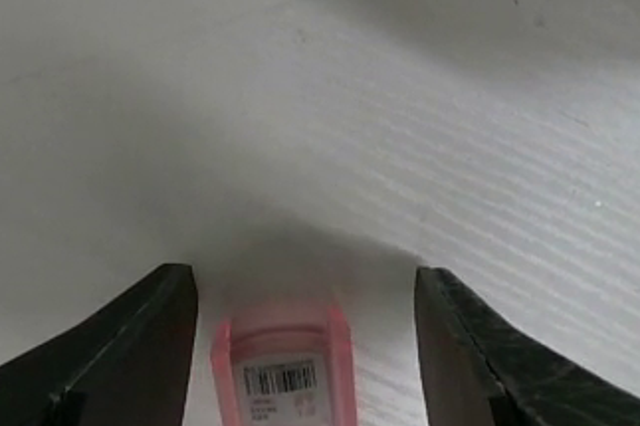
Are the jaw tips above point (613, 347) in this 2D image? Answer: Yes.
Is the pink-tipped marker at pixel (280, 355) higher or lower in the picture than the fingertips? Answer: In the picture, the pink-tipped marker at pixel (280, 355) appears lower than the fingertips.
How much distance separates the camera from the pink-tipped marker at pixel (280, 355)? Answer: The camera is 15 cm from the pink-tipped marker.
